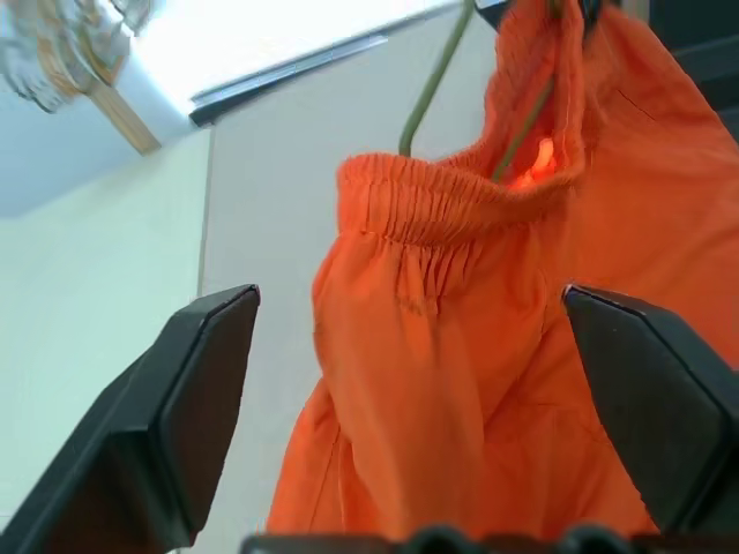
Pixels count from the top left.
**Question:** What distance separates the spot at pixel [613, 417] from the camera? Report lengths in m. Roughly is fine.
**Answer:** 0.09 metres

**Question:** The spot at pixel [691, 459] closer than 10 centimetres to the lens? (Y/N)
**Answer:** Y

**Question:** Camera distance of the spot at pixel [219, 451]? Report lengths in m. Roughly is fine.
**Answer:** 0.08 metres

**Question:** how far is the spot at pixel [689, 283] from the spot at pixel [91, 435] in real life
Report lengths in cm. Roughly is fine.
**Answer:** 30 centimetres

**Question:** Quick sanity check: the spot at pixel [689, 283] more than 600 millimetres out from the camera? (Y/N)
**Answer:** N

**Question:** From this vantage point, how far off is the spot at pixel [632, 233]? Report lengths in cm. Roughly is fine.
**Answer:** 29 centimetres

